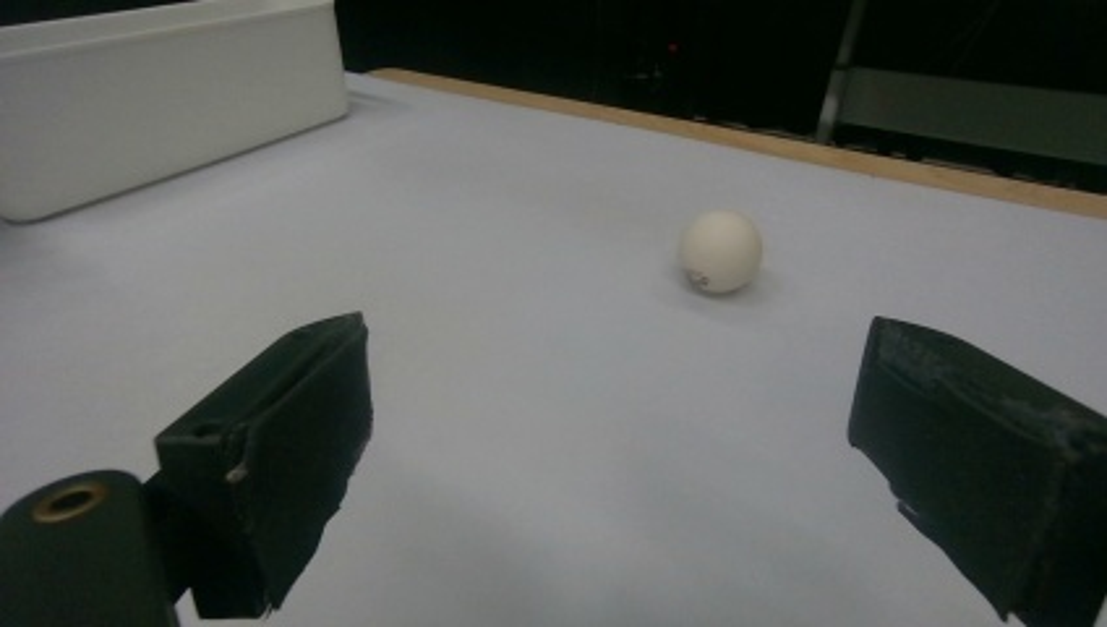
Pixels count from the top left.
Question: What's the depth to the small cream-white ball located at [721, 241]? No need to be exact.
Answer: About 0.26 m.

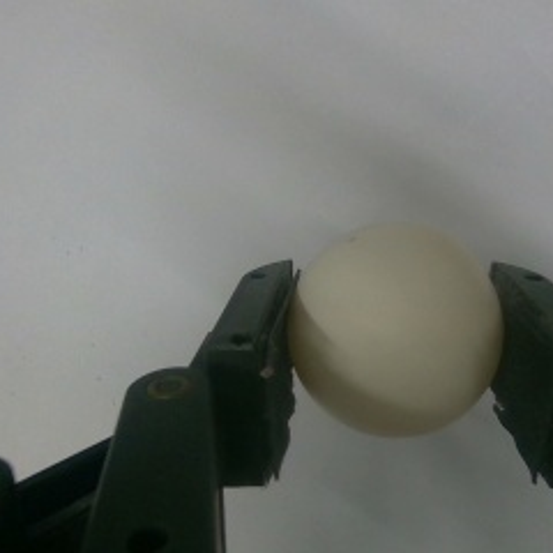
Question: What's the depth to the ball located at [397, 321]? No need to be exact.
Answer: About 0.08 m.

